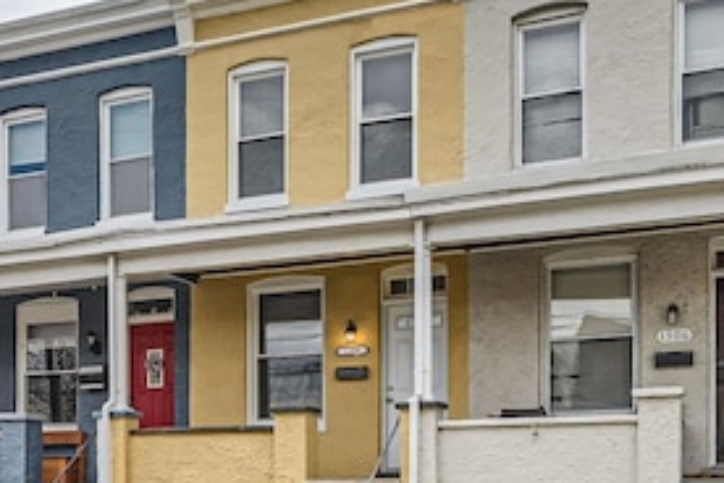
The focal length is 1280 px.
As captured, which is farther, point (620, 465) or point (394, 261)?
point (394, 261)

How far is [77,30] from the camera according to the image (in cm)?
1708

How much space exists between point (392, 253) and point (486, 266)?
49.0 inches

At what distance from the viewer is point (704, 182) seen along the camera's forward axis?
39.9 feet

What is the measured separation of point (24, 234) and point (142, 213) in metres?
1.84

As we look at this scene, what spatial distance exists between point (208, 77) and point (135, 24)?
1340 millimetres

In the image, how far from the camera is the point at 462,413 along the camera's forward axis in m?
14.6

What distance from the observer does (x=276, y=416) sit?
44.9 ft

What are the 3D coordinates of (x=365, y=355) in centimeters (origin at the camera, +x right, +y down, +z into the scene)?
(4, 136, 1530)

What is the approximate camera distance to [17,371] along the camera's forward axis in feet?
57.1

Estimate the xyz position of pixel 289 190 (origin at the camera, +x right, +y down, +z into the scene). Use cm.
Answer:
(-89, -62, 1576)

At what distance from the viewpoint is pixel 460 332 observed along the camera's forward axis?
14854 mm

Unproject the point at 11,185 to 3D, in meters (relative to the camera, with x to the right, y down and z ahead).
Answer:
(-4.86, -0.80, 17.56)

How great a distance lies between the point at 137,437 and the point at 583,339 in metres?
5.12

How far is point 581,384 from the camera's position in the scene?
1446 cm

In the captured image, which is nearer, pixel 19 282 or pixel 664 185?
pixel 664 185

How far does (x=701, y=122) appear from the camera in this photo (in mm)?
14230

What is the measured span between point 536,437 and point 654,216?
7.73 ft

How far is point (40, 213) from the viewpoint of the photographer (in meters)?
17.3

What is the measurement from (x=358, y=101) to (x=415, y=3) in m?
1.30
